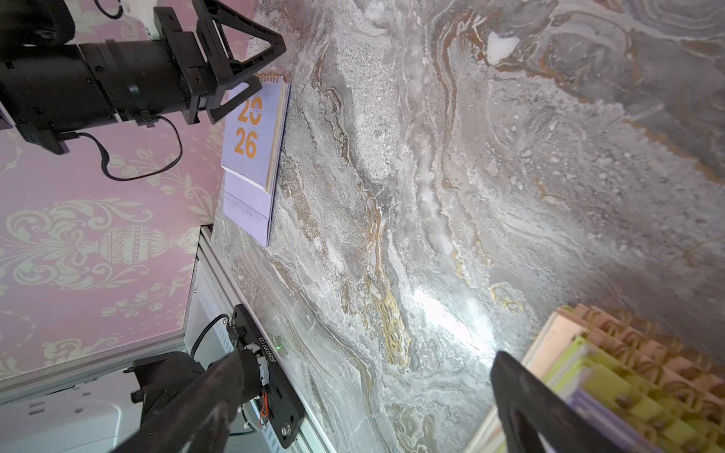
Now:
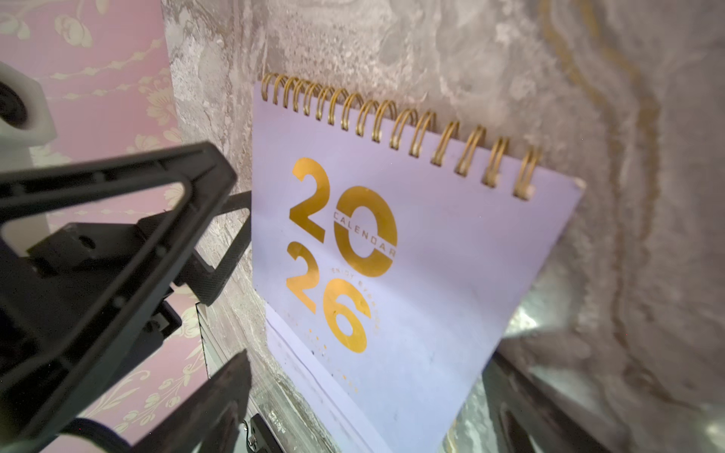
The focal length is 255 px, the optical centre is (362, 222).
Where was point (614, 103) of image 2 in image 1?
[448, 87]
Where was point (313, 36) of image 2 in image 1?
[355, 45]
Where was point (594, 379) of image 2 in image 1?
[434, 187]
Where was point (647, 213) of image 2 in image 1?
[452, 122]
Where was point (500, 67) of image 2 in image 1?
[422, 72]
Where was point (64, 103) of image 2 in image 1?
hidden
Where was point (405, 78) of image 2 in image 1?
[390, 71]
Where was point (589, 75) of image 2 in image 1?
[443, 78]
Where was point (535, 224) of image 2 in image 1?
[423, 127]
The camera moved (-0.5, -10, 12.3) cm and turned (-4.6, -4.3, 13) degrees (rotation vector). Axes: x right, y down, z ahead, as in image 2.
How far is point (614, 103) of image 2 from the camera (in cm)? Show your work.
In image 1: (448, 87)
Lens distortion: small, but non-square pixels can throw off triangulation
Estimated depth ≈ 6.1 cm
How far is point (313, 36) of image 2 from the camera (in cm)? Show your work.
In image 1: (355, 45)
Lens distortion: small, but non-square pixels can throw off triangulation
Estimated depth ≈ 12.1 cm
